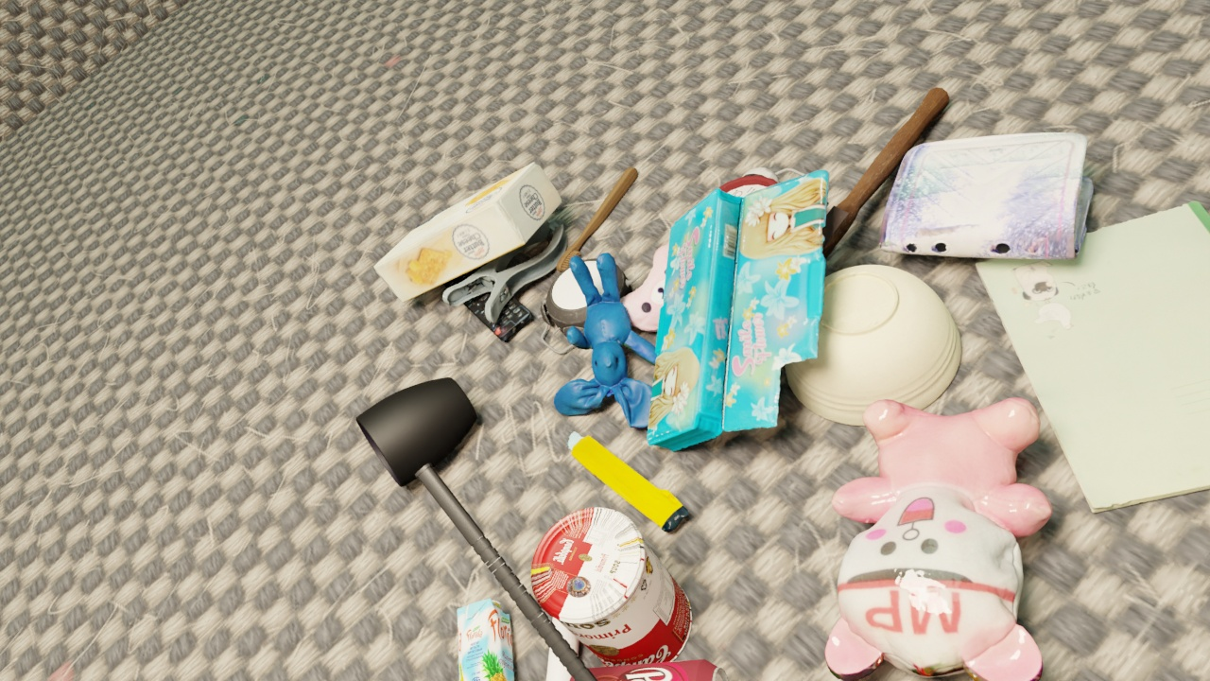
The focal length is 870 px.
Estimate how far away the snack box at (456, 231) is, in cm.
99.5
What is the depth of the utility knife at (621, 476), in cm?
77.9
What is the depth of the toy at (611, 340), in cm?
83.9
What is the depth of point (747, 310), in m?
0.718
